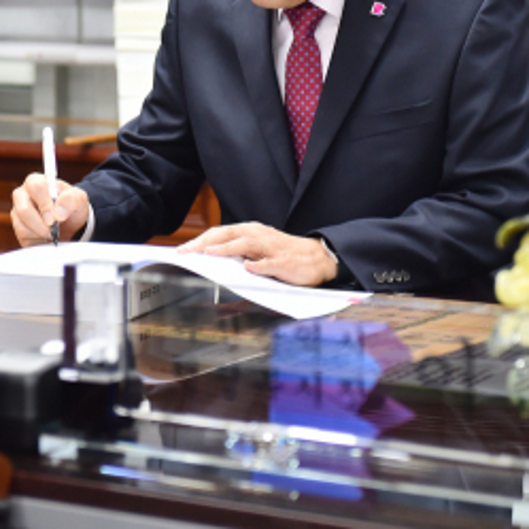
How far does the camera sit from the point at x=132, y=202? No need to be exact.
about 2.4 metres
Determine whether the pen @ x=52, y=177 is located at a distance greater than 1.1 metres from the camera. (yes/no)
yes
Of the white paper document @ x=45, y=277 and the point at x=317, y=115, is the latter farther from the camera? (yes/no)
yes
Camera-to-point at x=351, y=389 range? No need to be exact.
about 1.6 metres
Estimate how far from the lens the point at x=315, y=188 is. No need to be exact.
about 2.4 metres
